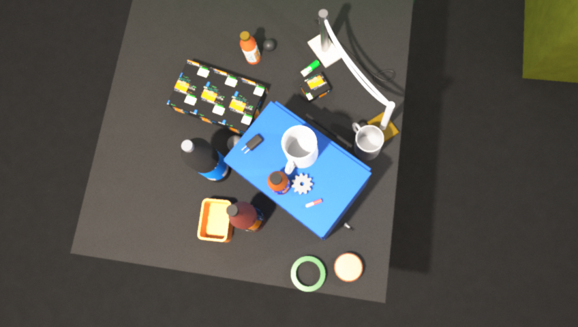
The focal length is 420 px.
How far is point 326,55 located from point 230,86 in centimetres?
34.8

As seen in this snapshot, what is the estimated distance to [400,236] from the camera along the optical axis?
1982 millimetres

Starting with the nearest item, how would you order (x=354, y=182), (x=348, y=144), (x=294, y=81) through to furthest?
(x=354, y=182) → (x=348, y=144) → (x=294, y=81)

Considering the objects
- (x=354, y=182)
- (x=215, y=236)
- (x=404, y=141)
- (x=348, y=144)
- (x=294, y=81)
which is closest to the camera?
(x=354, y=182)

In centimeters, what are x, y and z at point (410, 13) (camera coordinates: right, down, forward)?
(42.3, -52.0, 144.8)

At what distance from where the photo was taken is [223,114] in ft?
4.511

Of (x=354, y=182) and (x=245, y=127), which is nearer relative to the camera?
(x=354, y=182)

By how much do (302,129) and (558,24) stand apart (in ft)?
4.586

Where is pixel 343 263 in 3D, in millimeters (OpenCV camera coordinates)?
(165, 301, 1254)

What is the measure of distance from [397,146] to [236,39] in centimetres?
68.2

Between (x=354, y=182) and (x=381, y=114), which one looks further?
(x=381, y=114)

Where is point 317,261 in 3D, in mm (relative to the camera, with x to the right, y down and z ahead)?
(89, 299, 1274)

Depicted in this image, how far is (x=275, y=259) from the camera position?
1.312 m

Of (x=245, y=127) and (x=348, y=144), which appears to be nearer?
(x=348, y=144)

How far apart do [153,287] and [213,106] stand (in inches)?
44.13

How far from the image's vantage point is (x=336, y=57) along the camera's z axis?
1.425 m

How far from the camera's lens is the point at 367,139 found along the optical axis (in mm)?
1362

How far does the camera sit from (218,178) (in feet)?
4.385

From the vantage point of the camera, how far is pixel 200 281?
2.034 meters

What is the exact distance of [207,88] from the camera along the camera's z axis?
1402 millimetres

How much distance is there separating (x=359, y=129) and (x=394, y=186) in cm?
21.9

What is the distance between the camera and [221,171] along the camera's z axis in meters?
1.300

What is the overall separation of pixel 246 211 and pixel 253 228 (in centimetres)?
12.3
